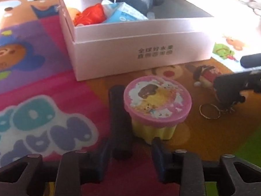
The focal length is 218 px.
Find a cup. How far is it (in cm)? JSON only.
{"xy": [156, 112], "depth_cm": 15.6}
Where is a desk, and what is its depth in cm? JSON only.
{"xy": [13, 77], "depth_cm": 25.0}
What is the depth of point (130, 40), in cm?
24.0
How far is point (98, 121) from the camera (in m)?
0.207
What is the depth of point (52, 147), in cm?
17.8
